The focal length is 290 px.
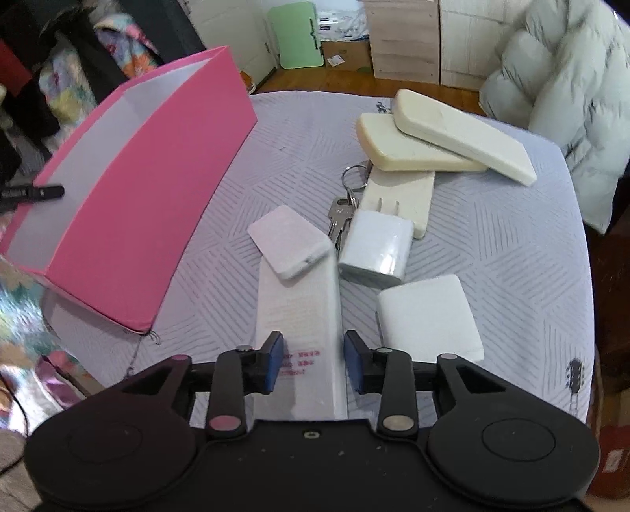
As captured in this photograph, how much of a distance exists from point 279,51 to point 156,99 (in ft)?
7.352

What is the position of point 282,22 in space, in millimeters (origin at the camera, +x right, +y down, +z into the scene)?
(-224, -1928, 1633)

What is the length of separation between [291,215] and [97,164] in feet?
1.000

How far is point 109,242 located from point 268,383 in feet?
0.484

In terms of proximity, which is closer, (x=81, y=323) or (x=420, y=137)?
(x=420, y=137)

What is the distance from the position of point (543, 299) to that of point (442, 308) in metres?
0.095

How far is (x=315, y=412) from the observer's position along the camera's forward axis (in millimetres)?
130

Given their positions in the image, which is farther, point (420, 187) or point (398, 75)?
point (398, 75)

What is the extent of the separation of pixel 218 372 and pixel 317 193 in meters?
0.193

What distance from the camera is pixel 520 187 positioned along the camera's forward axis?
20.8 centimetres

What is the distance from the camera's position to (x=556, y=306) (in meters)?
0.157

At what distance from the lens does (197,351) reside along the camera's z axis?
197 mm

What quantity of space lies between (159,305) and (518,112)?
36.92 inches

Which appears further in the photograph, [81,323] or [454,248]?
[81,323]

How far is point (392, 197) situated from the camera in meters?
0.207

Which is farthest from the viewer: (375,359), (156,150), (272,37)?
(272,37)

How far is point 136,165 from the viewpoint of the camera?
17.1cm

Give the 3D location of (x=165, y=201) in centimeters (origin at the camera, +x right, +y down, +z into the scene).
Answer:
(-11.6, -5.7, 20.7)

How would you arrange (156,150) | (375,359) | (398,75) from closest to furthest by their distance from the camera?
(375,359)
(156,150)
(398,75)

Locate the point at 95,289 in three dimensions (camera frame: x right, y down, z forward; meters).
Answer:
(-0.141, 0.010, 0.154)

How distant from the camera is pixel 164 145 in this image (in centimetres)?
19.1

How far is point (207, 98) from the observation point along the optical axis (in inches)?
8.88

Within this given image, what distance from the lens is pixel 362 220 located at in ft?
0.628
